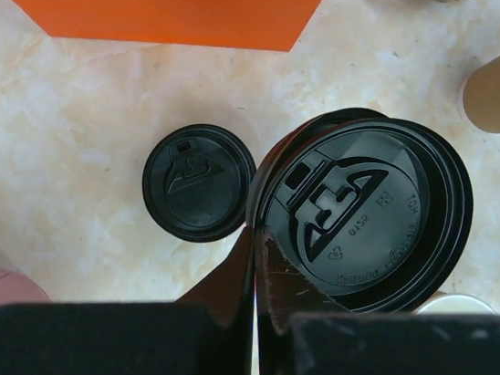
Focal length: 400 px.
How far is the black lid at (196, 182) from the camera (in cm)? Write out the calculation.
Physical span ≈ 9.2 cm
Opposite edges: (183, 239), (210, 125)
Span in pixels = sqrt((210 - 183)^2 + (239 - 125)^2) = 117 px
Depth = focal length * physical span / span in pixels = 400 * 9.2 / 117 = 31.5 cm
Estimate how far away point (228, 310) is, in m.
0.07
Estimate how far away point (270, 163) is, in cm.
16.1
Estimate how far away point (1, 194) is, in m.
0.33
